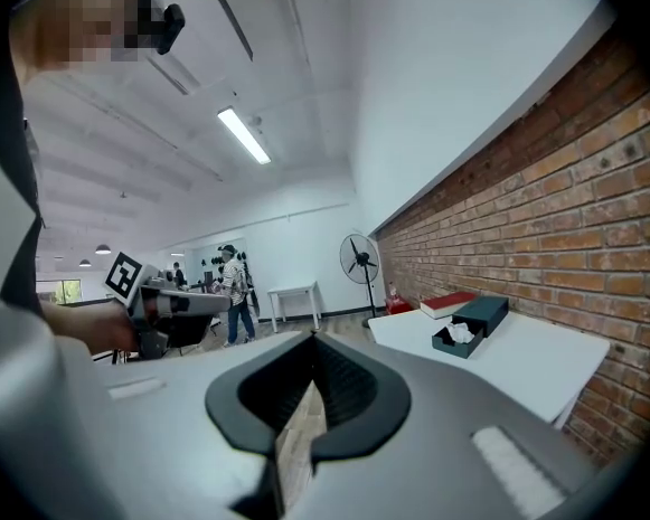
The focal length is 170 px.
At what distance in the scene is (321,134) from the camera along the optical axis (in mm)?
2404

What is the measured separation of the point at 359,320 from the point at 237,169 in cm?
395.0

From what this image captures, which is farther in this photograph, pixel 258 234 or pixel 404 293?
pixel 258 234

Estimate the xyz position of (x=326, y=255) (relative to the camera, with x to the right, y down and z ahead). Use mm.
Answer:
(23, -85, 3230)

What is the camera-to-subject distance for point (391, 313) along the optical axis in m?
1.725

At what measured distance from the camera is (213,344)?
2.416 metres

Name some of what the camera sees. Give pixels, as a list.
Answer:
- box (467, 329)

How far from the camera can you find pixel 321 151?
2899 millimetres

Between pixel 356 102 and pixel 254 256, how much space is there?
3.206 m

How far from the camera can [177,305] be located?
189 mm

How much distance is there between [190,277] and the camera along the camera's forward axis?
367.6 cm

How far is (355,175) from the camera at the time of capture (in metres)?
2.863

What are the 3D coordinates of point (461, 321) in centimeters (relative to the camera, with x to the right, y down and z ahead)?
(51.6, 23.6, 52.9)

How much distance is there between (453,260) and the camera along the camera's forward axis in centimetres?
92.4

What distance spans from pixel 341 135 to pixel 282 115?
1.090 m

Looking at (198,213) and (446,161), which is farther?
(198,213)

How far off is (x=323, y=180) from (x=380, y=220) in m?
1.837

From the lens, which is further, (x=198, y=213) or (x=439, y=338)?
(x=198, y=213)
